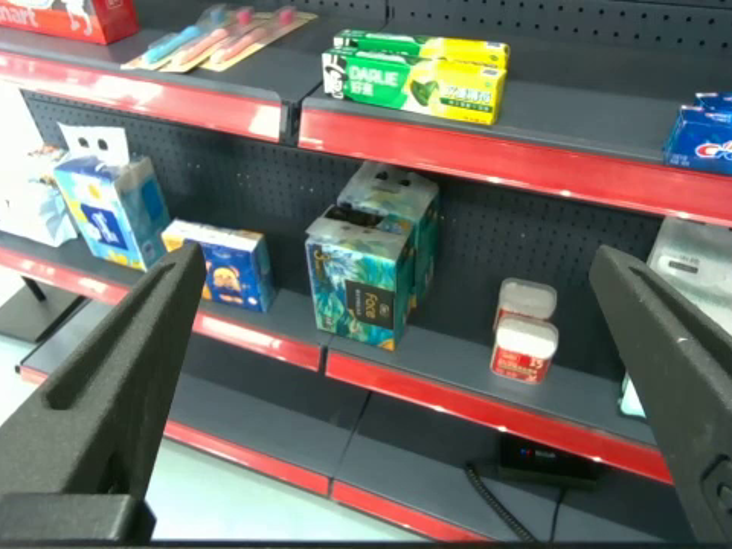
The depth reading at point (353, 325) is 743 mm.
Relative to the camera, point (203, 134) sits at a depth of 912 mm.
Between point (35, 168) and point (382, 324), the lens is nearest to point (382, 324).
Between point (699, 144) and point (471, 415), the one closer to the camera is point (699, 144).
